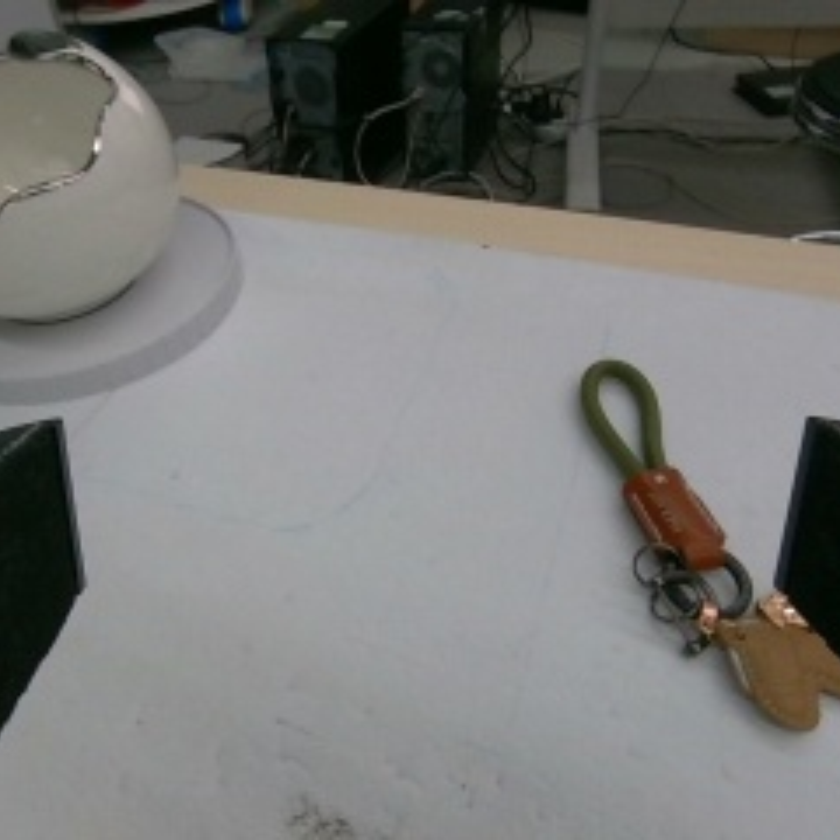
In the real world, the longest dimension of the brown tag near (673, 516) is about 3.9 centimeters.
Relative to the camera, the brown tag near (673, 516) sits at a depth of 25.3 centimeters.
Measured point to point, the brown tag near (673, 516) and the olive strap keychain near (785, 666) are 5.5 centimeters apart.
